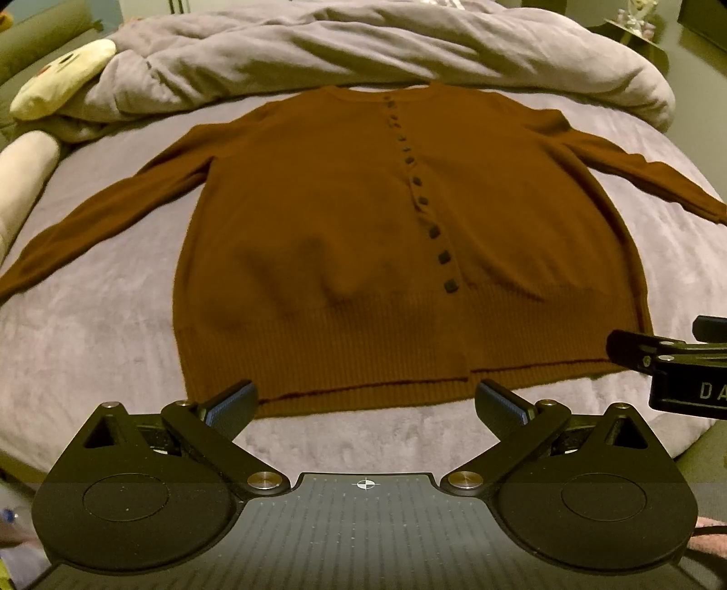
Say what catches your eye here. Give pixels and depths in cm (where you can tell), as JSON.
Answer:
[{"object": "pale bolster", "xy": [22, 172]}, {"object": "yellow plush toy", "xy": [63, 77]}, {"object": "bunched grey duvet", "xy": [363, 45], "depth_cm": 47.7}, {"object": "brown buttoned cardigan", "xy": [345, 236], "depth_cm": 28.2}]

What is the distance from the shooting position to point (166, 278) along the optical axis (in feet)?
0.924

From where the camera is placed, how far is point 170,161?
39.5cm

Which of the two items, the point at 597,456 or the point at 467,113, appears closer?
the point at 597,456

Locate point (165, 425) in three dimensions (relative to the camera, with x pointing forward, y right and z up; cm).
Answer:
(7.8, -5.6, -3.5)

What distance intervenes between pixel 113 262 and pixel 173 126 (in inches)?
13.23

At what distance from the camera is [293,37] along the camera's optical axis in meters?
0.468

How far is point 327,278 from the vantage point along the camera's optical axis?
26.3 centimetres

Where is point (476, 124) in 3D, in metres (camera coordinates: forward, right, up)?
(0.419, 0.156, 0.248)

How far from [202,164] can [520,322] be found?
1.258 ft

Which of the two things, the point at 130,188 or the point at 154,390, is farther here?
the point at 130,188

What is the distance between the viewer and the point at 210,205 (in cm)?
32.6

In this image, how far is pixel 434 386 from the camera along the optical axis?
0.232 m

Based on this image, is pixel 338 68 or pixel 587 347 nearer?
pixel 587 347

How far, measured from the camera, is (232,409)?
0.107 m

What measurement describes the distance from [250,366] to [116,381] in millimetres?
130

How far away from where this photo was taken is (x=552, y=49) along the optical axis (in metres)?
0.453

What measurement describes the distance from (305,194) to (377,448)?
0.239 meters
